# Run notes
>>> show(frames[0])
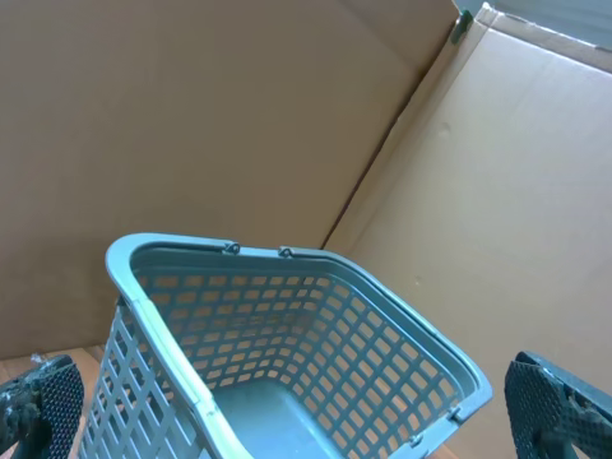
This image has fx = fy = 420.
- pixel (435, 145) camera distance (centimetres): 92
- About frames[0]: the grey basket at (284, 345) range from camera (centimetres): 68
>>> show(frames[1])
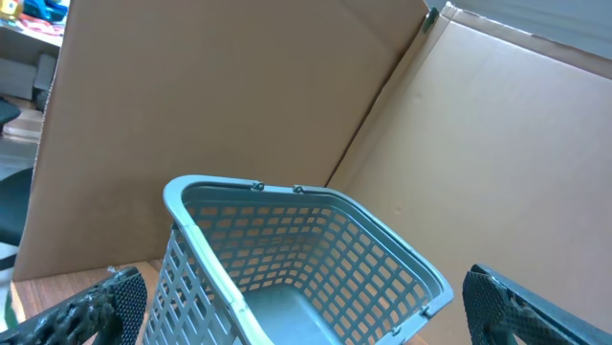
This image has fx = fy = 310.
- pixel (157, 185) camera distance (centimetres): 55
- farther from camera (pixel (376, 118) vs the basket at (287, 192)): pixel (376, 118)
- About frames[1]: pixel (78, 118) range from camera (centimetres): 42
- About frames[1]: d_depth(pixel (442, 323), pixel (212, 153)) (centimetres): 23
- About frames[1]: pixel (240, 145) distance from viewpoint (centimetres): 64
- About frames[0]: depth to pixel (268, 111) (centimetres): 64
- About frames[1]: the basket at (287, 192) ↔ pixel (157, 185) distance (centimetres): 23
